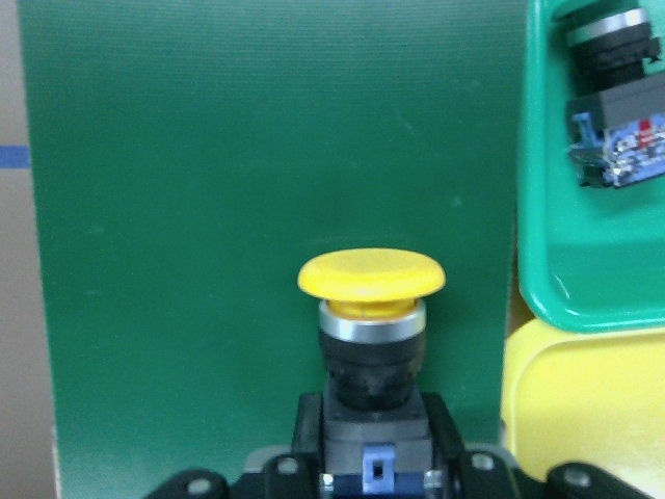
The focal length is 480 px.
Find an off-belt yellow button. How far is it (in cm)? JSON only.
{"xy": [368, 283], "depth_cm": 12.5}
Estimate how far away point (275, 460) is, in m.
0.114
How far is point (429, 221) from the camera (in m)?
0.155
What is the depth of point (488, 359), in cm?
16.4
